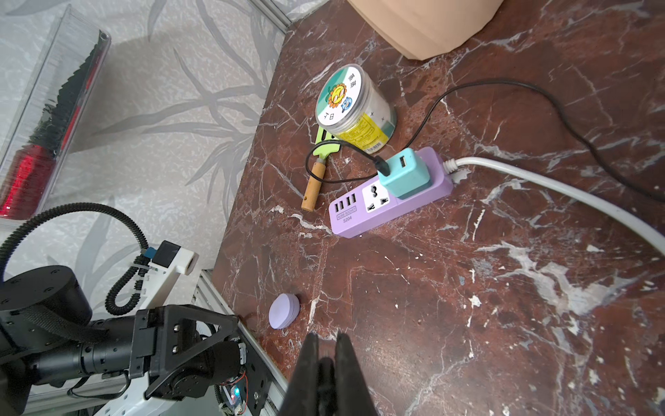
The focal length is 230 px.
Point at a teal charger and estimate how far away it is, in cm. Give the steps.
Pixel: (407, 179)
Edges: (385, 187), (424, 162)
Size in pixels = sqrt((424 - 385)^2 + (187 - 162)^2) = 46 px
Real size: about 4.4 cm
Distance = focal length * real size / size in pixels = 230 * 4.4 / 46 = 22.0 cm
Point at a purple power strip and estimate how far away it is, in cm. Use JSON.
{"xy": [365, 207], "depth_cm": 30.5}
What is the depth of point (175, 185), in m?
0.611
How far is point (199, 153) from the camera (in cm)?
63.3
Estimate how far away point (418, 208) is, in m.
0.288
